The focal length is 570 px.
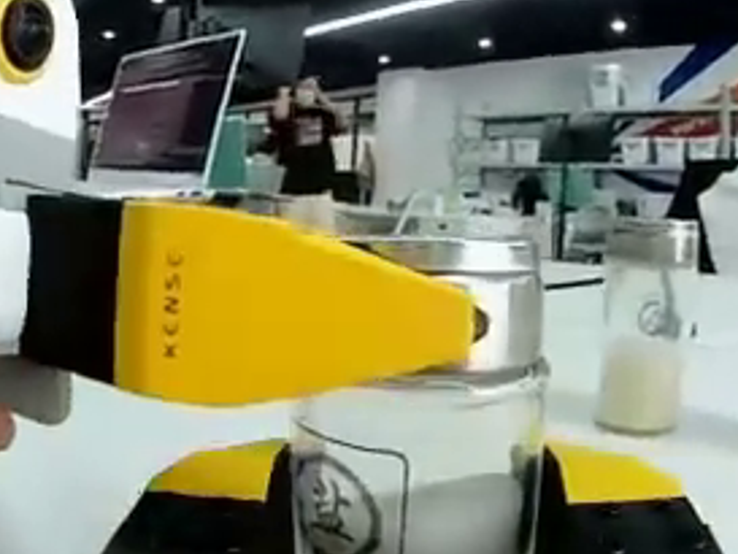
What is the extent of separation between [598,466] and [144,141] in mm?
887

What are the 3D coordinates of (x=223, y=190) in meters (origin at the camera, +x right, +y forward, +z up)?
(-0.501, 1.892, 0.285)

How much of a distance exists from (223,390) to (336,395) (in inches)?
1.05

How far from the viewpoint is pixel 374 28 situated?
17.094 feet

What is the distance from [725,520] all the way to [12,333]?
9.76 inches

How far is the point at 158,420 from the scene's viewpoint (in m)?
0.30

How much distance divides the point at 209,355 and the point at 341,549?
49 mm

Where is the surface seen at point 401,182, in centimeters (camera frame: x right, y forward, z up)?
(32.4, 568.8, 95.1)

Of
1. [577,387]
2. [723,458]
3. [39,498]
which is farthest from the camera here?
[577,387]

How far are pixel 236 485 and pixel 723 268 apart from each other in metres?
1.21

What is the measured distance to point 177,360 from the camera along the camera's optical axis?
0.07 meters

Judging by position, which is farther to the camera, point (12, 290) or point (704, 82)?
point (704, 82)

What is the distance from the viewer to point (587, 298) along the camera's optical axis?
734 millimetres

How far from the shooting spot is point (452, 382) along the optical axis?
88mm

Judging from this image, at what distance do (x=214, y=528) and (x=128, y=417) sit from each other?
0.796ft

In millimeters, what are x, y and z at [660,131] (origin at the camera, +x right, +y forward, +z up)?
(2636, 4551, 1263)

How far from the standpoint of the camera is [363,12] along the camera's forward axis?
4786 mm

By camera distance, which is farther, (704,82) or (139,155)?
(704,82)

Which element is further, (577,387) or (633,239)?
(577,387)

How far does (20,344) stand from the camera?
74 millimetres

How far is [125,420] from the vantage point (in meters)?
0.29

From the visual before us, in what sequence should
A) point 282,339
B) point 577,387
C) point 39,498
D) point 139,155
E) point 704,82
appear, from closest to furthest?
point 282,339, point 39,498, point 577,387, point 139,155, point 704,82

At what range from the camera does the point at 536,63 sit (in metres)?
5.25
